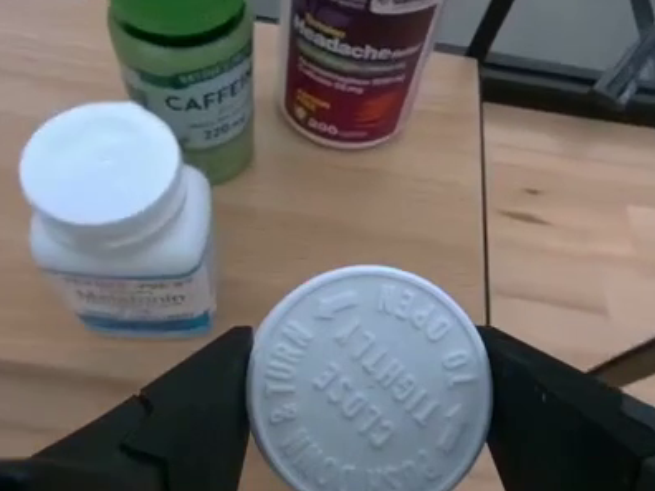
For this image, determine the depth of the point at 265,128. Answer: Roughly 9.8 in
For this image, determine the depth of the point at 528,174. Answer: Roughly 12.3 in
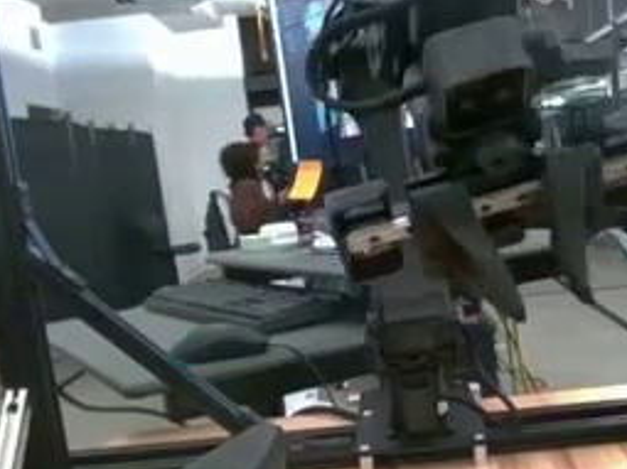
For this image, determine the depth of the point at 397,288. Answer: Roughly 28.2 in
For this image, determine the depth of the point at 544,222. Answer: Roughly 16.5 in
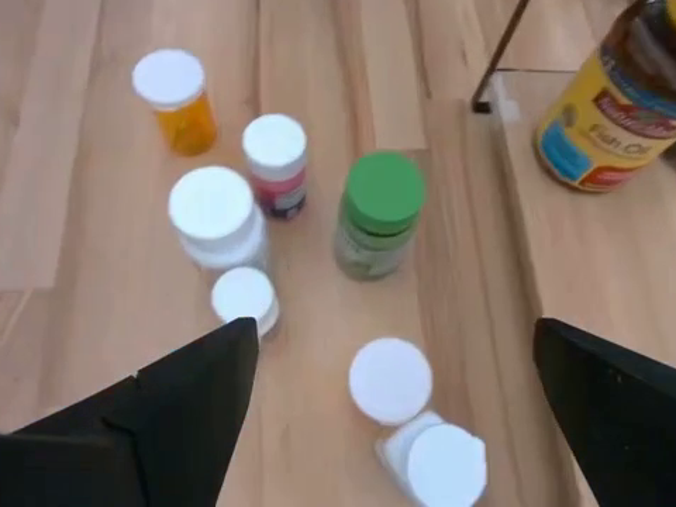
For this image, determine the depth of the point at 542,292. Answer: Roughly 11.3 in
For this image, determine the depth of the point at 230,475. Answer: Roughly 11.0 in
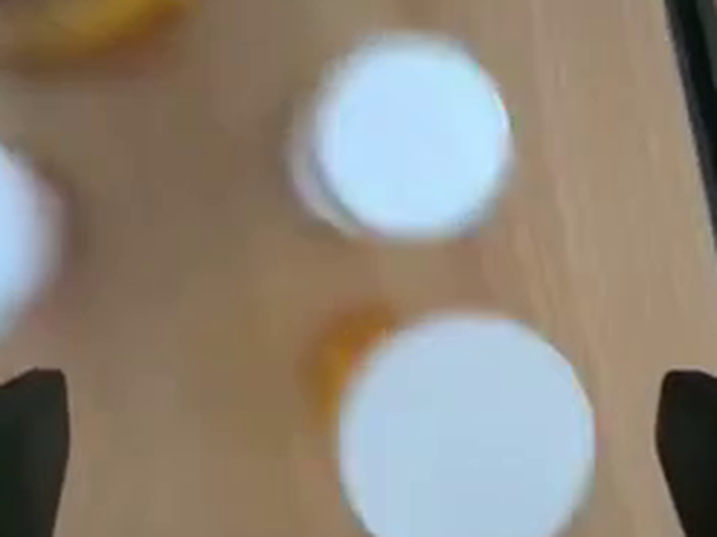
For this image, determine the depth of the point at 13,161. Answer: Roughly 5.5 in
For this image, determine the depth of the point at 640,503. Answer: Roughly 9.4 in
